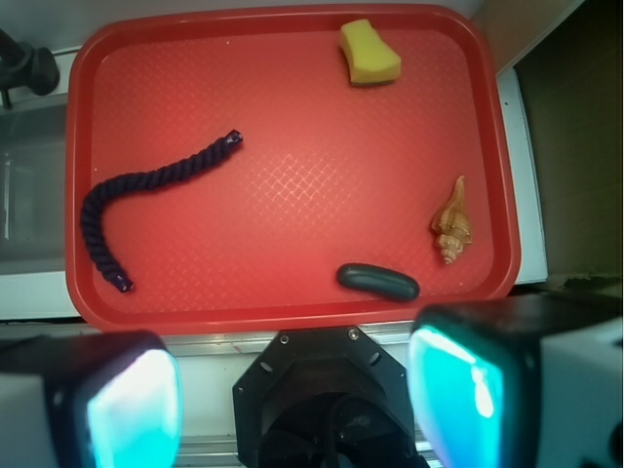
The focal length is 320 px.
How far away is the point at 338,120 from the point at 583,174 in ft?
0.720

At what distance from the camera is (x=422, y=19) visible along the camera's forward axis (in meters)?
0.293

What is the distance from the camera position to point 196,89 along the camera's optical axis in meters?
0.294

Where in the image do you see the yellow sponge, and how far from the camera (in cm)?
[370, 54], 28.4 cm

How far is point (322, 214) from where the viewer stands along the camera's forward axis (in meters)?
0.288

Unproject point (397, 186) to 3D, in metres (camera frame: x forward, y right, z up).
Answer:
(0.292, 0.092, 0.047)

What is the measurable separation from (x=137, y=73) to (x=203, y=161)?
11.5 cm

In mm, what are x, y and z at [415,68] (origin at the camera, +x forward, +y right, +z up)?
(301, 115, 164)

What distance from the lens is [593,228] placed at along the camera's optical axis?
252 mm

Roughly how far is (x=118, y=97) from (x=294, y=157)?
17.6cm

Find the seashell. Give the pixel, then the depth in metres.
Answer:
[450,222], 0.277 metres

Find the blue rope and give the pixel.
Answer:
[146, 181]

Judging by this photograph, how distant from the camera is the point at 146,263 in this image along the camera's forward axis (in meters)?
0.280

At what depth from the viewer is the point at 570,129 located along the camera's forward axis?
0.262m

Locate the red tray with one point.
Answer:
(293, 307)

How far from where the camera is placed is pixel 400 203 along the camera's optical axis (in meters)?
0.290

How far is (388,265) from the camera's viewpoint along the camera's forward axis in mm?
285

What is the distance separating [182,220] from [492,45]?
1.108 feet
